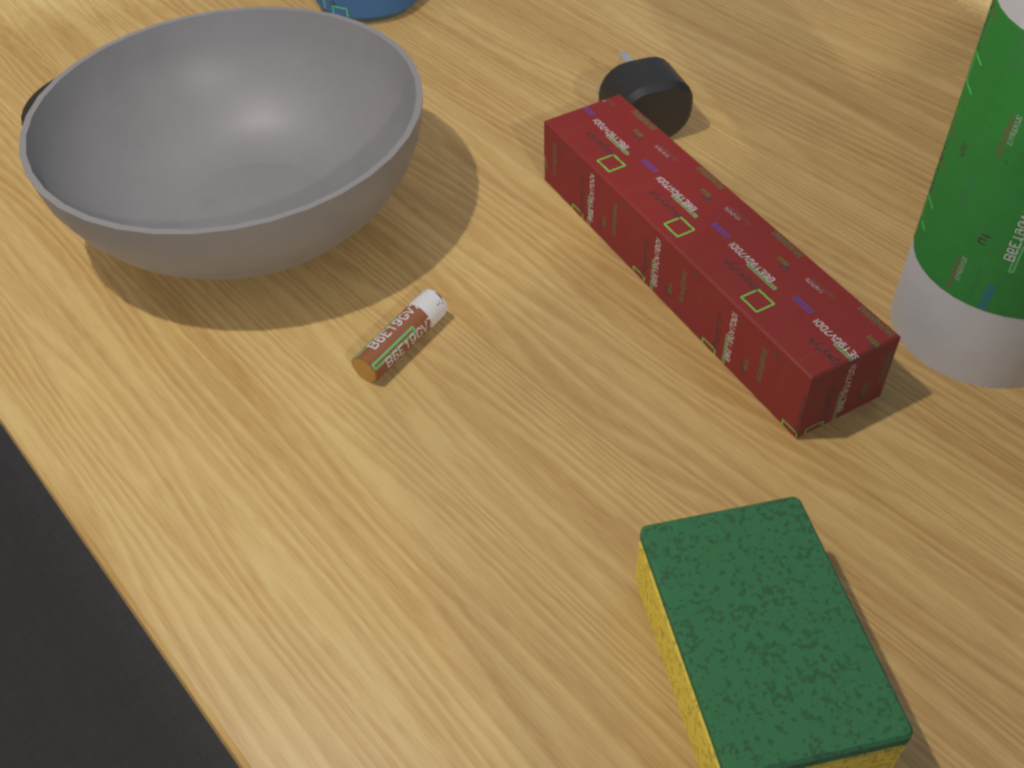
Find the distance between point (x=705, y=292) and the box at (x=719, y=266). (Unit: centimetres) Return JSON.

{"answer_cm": 1.2}

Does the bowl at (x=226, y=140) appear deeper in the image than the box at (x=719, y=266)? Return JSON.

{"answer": true}

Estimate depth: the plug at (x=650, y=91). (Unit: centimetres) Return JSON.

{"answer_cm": 52.9}

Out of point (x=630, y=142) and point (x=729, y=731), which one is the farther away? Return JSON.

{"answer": "point (x=630, y=142)"}

